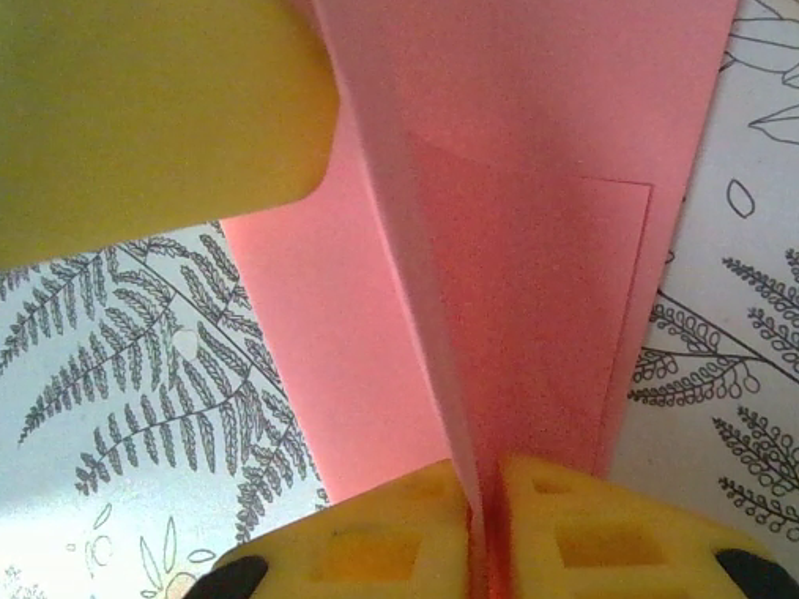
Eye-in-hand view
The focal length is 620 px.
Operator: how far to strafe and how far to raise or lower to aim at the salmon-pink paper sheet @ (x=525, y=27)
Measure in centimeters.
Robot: Right: 0.6 centimeters, then up: 6.3 centimeters
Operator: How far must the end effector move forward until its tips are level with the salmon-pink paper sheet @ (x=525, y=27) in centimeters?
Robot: 3.6 centimeters
